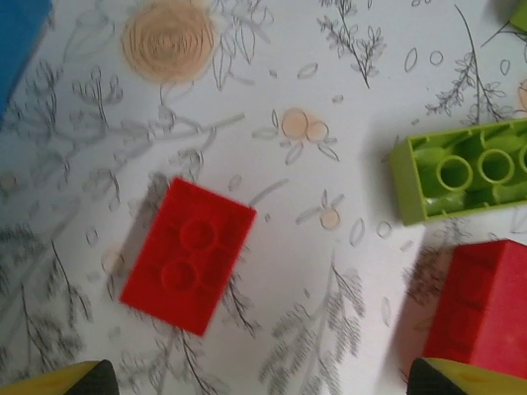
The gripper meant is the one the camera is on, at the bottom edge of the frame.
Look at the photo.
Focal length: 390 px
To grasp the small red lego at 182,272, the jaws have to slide left.
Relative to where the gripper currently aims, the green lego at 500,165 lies 9.1 cm right and 3.4 cm up.
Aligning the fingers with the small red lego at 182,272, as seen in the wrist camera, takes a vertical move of 0.3 cm up.
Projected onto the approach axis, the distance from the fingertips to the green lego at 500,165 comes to 7.2 cm.
